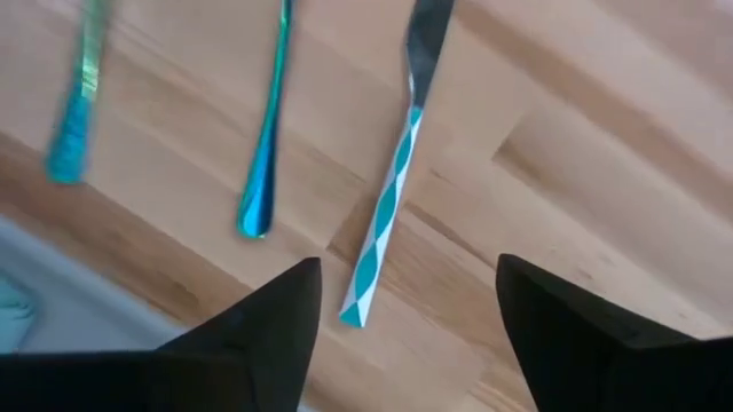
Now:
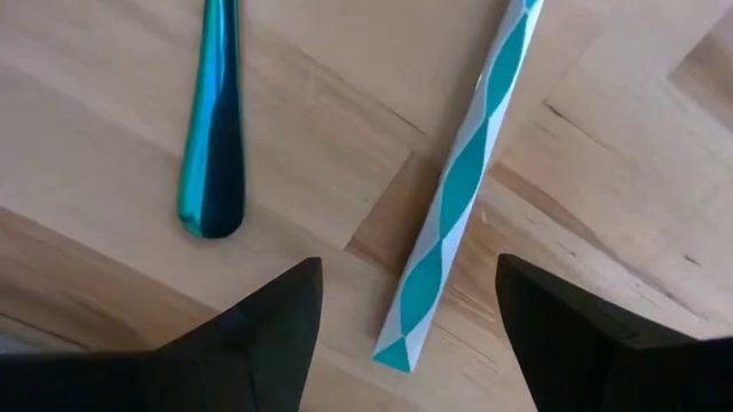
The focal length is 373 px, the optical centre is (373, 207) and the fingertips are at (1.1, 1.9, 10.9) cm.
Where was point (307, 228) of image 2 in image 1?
[304, 235]
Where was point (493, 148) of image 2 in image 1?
[404, 192]
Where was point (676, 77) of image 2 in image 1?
[495, 159]
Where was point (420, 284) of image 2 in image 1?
[365, 270]
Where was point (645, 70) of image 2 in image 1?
[479, 155]
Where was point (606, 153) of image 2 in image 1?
[467, 197]
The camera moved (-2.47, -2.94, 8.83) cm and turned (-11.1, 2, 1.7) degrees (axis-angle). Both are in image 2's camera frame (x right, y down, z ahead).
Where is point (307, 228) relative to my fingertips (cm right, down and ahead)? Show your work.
Same point in image 1: (304, 235)
Lens distortion: small
Corrected for the turn = (304, 235) rotated by (11.1, -2, -1.7) degrees = (290, 165)
Parallax in y = 165 - 228 = -63 px
Pixels from centre = 165 - 207 = -42 px
Depth = (focal length × move down - pixels from centre × move ahead) / parallax = (373 × (-2.94) - (-42) × 8.83) / (-63) = (-1096.62 - (-370.86)) / (-63) = -725.76 / (-63) = 11.5 cm
Right of the camera = (x - centre x) × depth / focal length = (307 - 373) × 11.5 / 373 = -2.0 cm
Down from the camera = (y - centre y) × depth / focal length = (228 - 207) × 11.5 / 373 = 0.6 cm
From the fingertips = (right, down, depth) - fingertips = (-2.0, 0.6, 11.5) - (1.1, 1.9, 10.9) = (-3.1, -1.3, 0.6) cm
If I closed now, would that point be between the fingertips? maybe
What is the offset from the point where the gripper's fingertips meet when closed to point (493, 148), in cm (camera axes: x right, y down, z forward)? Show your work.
Same point in image 1: (404, 192)
Lens distortion: small
Corrected for the turn = (404, 192) rotated by (11.1, -2, -1.7) degrees = (390, 117)
Parallax in x = 390 - 493 = -103 px
Pixels from centre = 390 - 373 = 17 px
Depth = (focal length × move right - pixels from centre × move ahead) / parallax = (373 × (-2.47) - 17 × 8.83) / (-103) = (-921.31 - 150.11) / (-103) = -1071.42 / (-103) = 10.4 cm
Right of the camera = (x - centre x) × depth / focal length = (493 - 373) × 10.4 / 373 = 3.3 cm
Down from the camera = (y - centre y) × depth / focal length = (148 - 207) × 10.4 / 373 = -1.6 cm
From the fingertips = (right, down, depth) - fingertips = (3.3, -1.6, 10.4) - (1.1, 1.9, 10.9) = (2.2, -3.5, -0.5) cm
If I closed now, would that point be between the fingertips? no
